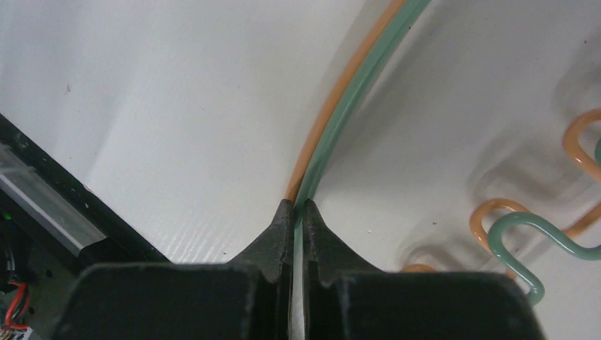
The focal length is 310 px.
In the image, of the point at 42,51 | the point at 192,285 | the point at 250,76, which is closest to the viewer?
the point at 192,285

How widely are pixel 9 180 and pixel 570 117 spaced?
13.47 inches

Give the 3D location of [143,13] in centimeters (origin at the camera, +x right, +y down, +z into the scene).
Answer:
(-9.0, -8.8, 17.0)

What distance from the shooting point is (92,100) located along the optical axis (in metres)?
0.191

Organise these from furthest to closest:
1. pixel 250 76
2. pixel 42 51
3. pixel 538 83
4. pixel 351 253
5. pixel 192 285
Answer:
pixel 42 51 > pixel 250 76 > pixel 538 83 > pixel 351 253 > pixel 192 285

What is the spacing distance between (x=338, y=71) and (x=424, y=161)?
0.195ft

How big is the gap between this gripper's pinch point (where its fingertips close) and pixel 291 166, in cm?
2.3

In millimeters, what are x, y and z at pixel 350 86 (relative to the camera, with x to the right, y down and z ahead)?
(23, -40, 146)

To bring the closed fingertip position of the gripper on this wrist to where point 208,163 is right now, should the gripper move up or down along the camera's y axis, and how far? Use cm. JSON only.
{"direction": "up", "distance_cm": 2.0}

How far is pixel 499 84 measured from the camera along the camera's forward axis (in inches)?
5.14

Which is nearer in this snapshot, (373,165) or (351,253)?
(351,253)

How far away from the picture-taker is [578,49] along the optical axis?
0.398ft

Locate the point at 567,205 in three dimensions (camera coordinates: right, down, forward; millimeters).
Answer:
(115, 16, 132)

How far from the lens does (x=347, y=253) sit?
0.084 metres

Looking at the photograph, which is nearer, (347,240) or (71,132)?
(347,240)

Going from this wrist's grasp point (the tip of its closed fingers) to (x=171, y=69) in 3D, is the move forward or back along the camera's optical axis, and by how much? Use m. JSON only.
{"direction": "forward", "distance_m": 0.022}

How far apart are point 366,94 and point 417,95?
0.023 metres

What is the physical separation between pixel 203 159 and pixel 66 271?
13.3 cm

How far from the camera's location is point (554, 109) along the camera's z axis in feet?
0.416

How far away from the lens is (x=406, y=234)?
6.01 inches

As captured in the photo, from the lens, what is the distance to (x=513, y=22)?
0.125 m

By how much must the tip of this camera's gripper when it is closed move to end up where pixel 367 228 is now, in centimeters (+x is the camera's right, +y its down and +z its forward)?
(3.5, 1.3, 0.8)

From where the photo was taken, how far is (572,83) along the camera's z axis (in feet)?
0.406

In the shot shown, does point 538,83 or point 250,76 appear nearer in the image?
point 538,83

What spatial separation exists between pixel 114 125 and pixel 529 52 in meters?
0.223

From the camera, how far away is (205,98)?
0.554 ft

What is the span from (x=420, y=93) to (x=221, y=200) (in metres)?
0.121
